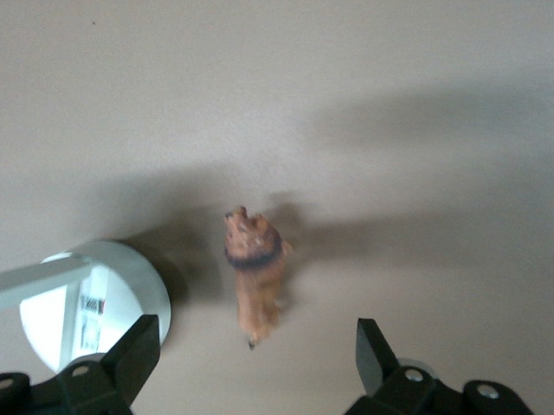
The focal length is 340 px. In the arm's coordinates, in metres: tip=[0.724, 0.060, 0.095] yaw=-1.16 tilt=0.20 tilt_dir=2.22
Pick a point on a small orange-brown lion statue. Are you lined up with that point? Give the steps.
Small orange-brown lion statue: pixel (254, 276)
Where the gripper would land: (292, 272)
Offset right in the picture: about -0.011 m
Offset up in the picture: about 0.019 m
Picture right, in the arm's axes = (cos(yaw), sin(yaw)) = (cos(-1.16), sin(-1.16)) = (0.399, -0.917)
Picture up, in the arm's axes = (-sin(yaw), cos(yaw)) = (0.917, 0.399)
Move = offset right * picture right + offset up * picture up = -0.011 * (0.399, -0.917) + 0.019 * (0.917, 0.399) = (0.013, 0.018) m
Target = tip + move = (0.724, 0.060) + (0.013, 0.018) = (0.737, 0.078) m
Distance to move = sqrt(0.013^2 + 0.018^2) = 0.022 m
Lined up (within 0.02 m)? 0.022 >= 0.02, so no
